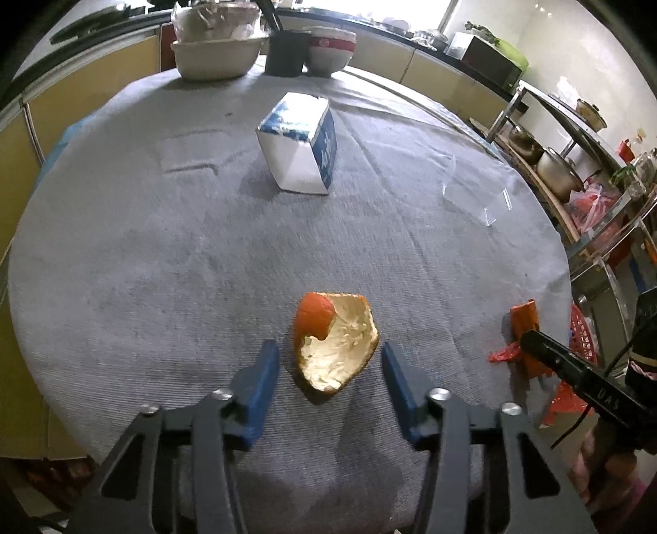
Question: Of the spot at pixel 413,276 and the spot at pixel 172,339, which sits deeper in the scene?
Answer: the spot at pixel 413,276

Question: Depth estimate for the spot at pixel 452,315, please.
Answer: 0.17m

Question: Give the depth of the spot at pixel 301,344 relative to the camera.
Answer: 0.11m

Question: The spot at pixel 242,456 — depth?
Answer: 0.09m

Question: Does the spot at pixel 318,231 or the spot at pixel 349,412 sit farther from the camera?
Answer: the spot at pixel 318,231

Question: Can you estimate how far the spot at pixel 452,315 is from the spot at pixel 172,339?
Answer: 0.18m

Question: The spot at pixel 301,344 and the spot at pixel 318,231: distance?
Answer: 0.09m

